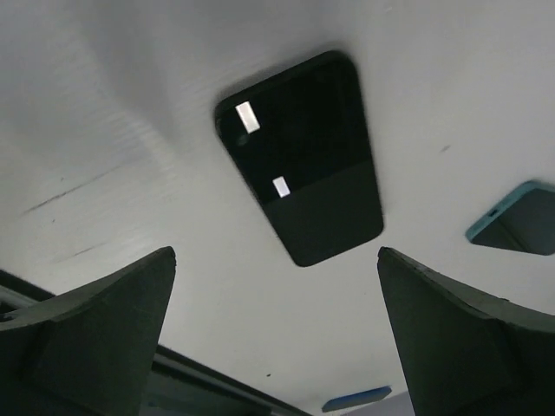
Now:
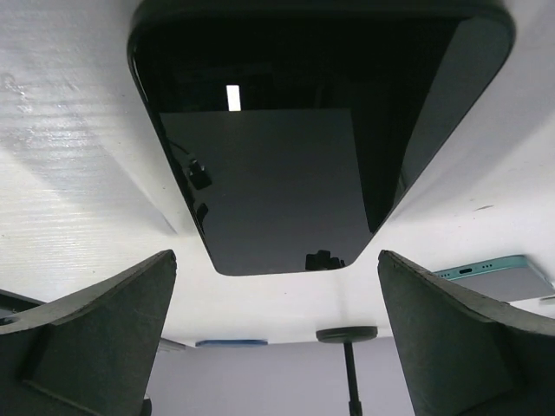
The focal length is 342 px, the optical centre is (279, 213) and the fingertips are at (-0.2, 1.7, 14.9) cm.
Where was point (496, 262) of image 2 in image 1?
[512, 195]
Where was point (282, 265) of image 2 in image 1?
[336, 244]
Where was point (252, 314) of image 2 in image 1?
[356, 340]
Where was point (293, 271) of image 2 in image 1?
[348, 248]
